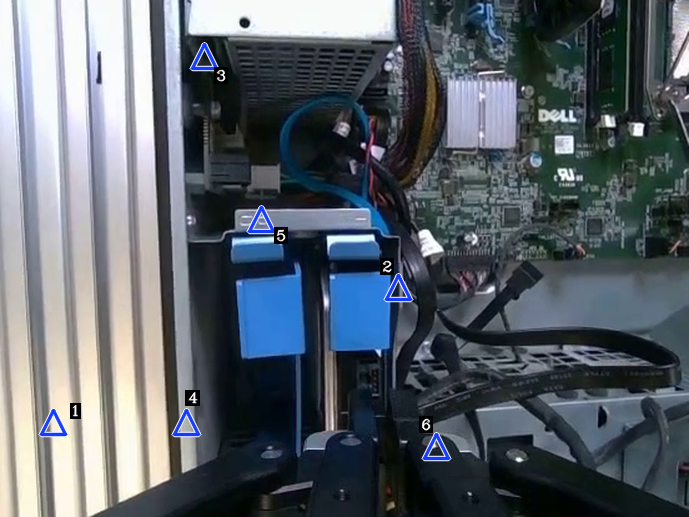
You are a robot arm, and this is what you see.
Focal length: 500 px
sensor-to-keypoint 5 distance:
15.7 cm.
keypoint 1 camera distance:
29.7 cm.
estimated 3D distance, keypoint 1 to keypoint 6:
27.6 cm.
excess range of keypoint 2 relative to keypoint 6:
6.3 cm.
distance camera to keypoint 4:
14.6 cm.
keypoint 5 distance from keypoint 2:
5.6 cm.
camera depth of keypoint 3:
15.6 cm.
